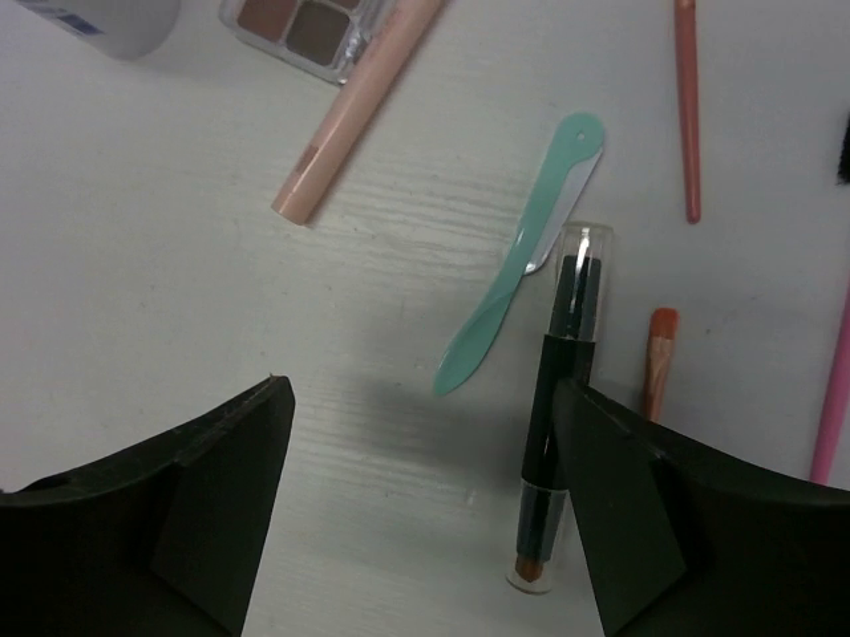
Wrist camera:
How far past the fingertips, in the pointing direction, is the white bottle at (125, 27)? 0.112 m.
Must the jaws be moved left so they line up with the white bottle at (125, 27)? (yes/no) Yes.
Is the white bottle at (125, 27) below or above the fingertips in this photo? Above.
